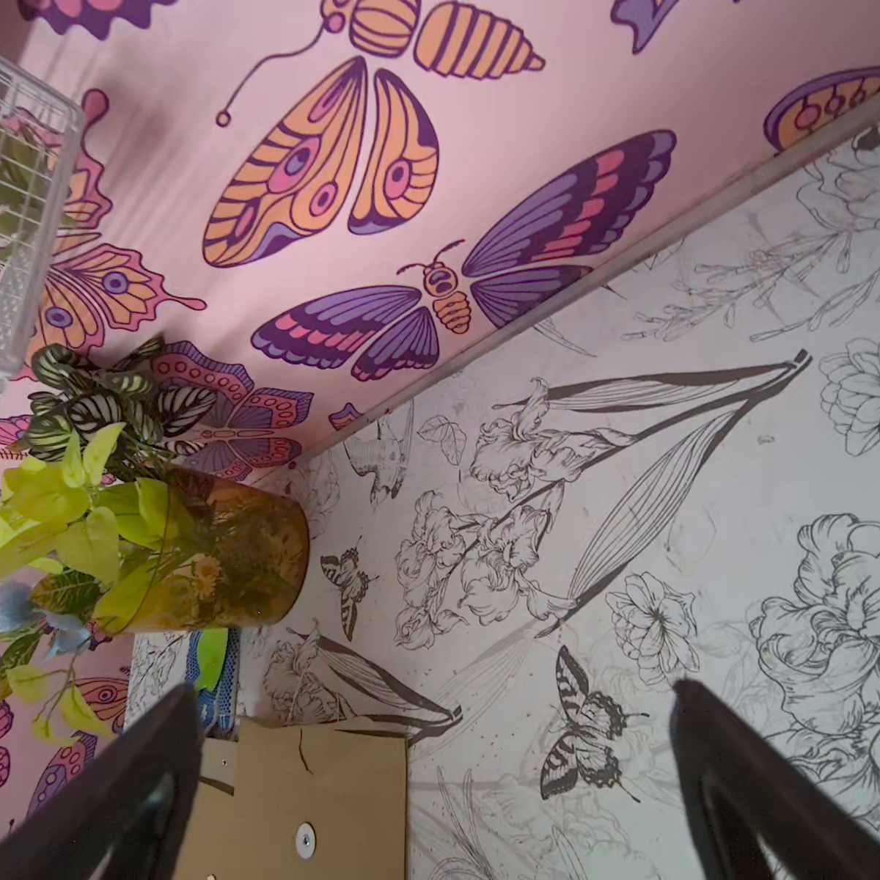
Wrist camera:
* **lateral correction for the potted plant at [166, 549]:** left by 24.9 centimeters
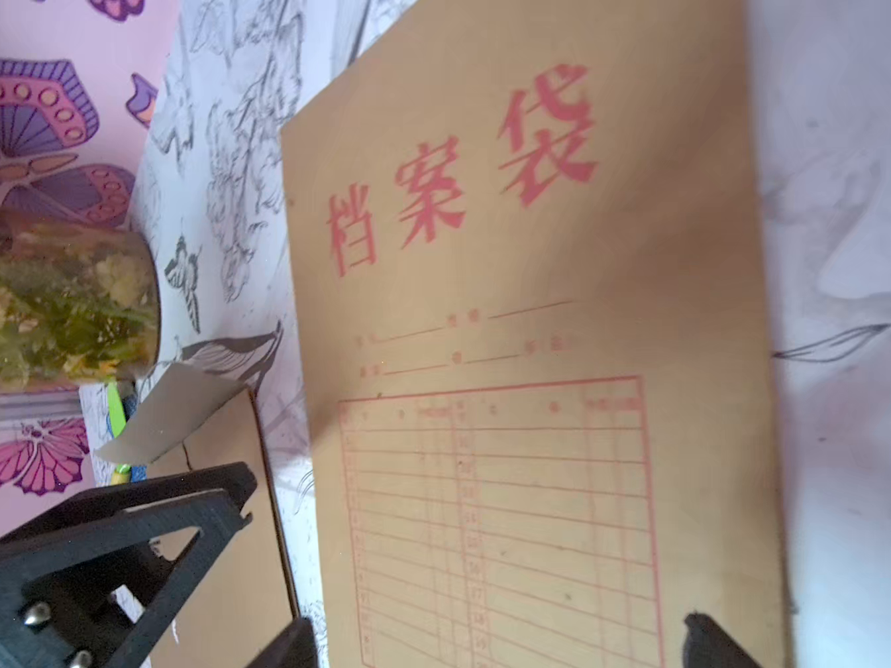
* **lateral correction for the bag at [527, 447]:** right by 1.0 centimeters
